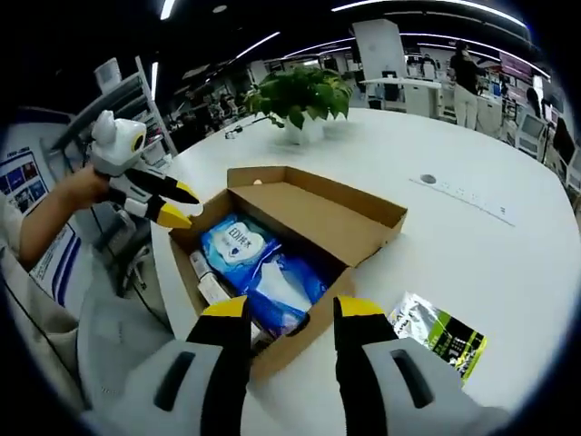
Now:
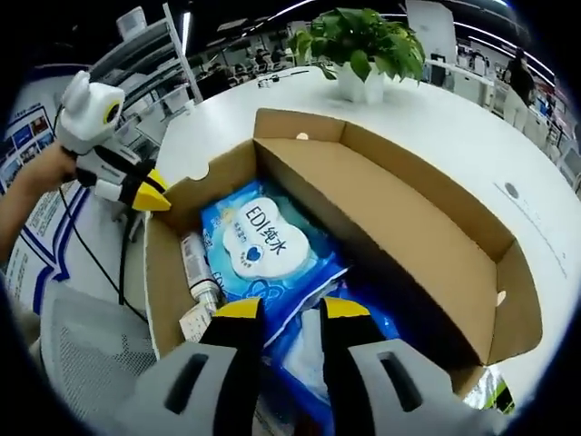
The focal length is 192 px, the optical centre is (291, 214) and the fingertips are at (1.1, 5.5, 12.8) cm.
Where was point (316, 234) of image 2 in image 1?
[267, 234]
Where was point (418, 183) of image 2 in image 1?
[335, 197]
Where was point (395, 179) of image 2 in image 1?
[319, 198]
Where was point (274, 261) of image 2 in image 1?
[246, 251]
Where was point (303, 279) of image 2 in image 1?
[260, 254]
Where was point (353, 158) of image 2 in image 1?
[292, 190]
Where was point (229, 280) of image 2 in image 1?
[222, 268]
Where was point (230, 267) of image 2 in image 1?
[222, 261]
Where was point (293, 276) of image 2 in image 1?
[256, 256]
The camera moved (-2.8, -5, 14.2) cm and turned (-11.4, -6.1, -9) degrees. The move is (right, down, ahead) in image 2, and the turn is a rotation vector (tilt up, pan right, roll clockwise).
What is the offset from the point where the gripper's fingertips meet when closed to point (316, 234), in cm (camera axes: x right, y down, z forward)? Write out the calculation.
In image 1: (267, 234)
Lens distortion: small
Without the rotation = (267, 234) rotated by (11.4, 6.1, 9) degrees = (288, 193)
Shift in y = 193 - 234 = -41 px
Pixels from centre = 193 - 214 = -21 px
Depth = (focal length * move down - pixels from centre * move ahead) / shift = (192 * (-5) - (-21) * 14.2) / (-41) = (-960 - (-298.2)) / (-41) = -661.8 / (-41) = 16.1 cm
Right of the camera = (x - centre x) * depth / focal length = (316 - 291) * 16.1 / 192 = 2.1 cm
Down from the camera = (y - centre y) * depth / focal length = (234 - 214) * 16.1 / 192 = 1.7 cm
From the fingertips = (right, down, depth) - fingertips = (2.1, 1.7, 16.1) - (1.1, 5.5, 12.8) = (1.0, -3.8, 3.3) cm
Between the fingers? no
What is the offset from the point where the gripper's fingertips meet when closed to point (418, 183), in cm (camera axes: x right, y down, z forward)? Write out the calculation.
In image 1: (335, 197)
Lens distortion: too large to triangulate
Depth ≈ 19.4 cm
Right of the camera ≈ 15.4 cm
Down from the camera ≈ -3.8 cm
From the fingertips = (right, down, depth) - fingertips = (15.4, -3.8, 19.4) - (1.1, 5.5, 12.8) = (14.3, -9.3, 6.6) cm
Between the fingers? no
